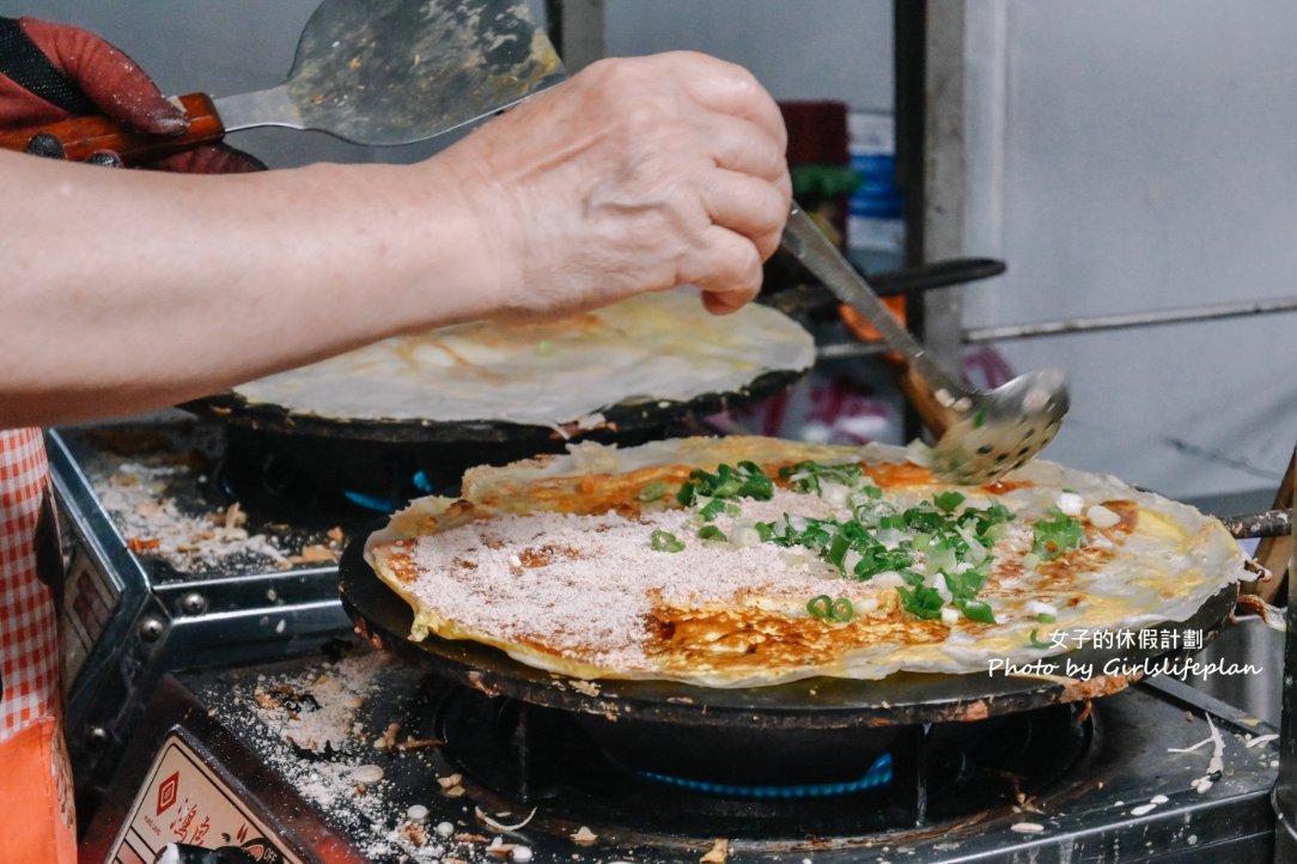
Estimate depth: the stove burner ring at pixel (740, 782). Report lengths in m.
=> 0.771 m
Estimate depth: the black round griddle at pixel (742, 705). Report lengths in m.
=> 0.699 m
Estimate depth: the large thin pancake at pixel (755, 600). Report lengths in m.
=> 0.789 m
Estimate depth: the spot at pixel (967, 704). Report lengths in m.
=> 0.699 m
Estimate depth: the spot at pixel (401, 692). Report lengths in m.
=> 0.860 m
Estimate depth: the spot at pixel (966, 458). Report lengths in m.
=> 0.848 m
